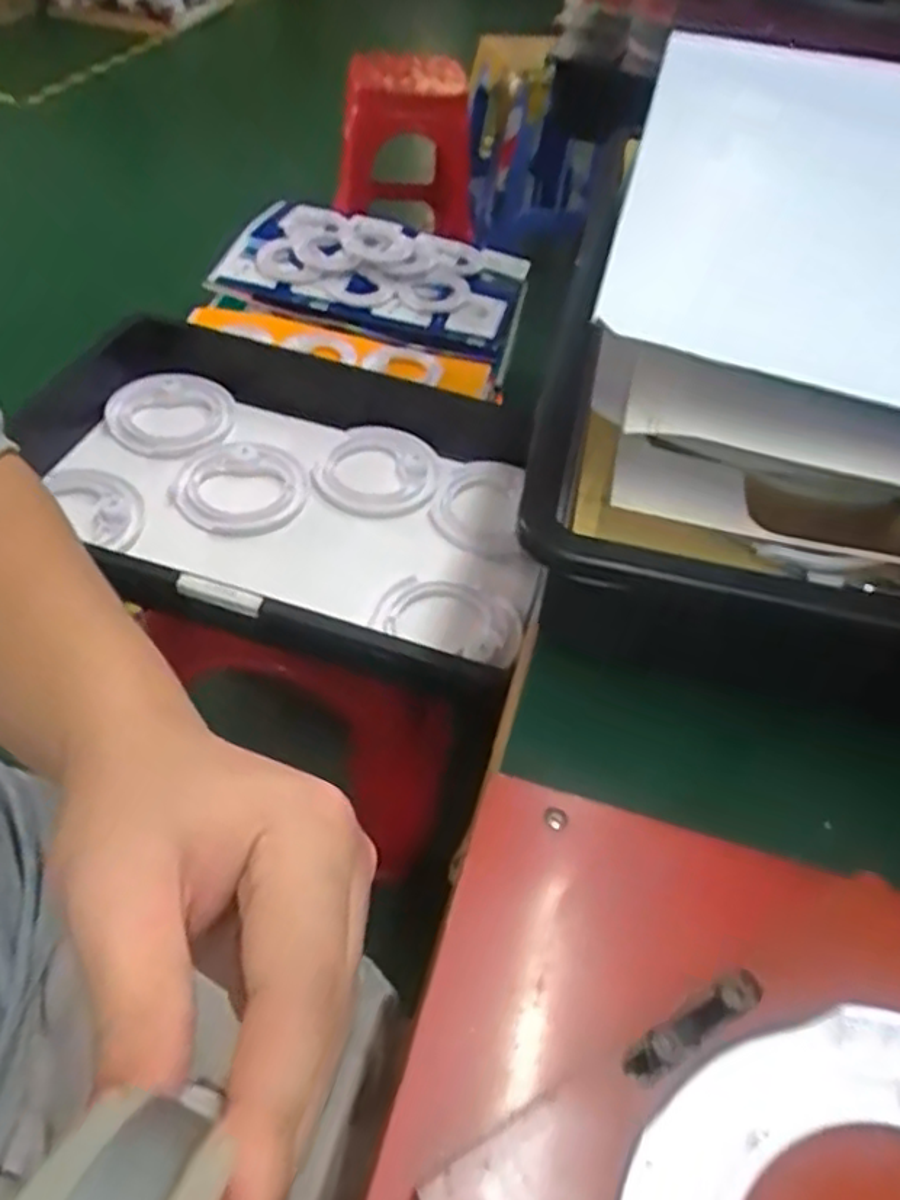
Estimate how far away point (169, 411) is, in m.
0.891
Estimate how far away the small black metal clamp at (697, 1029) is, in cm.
21.5
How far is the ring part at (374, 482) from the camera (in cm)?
88.3
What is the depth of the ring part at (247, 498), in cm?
84.3
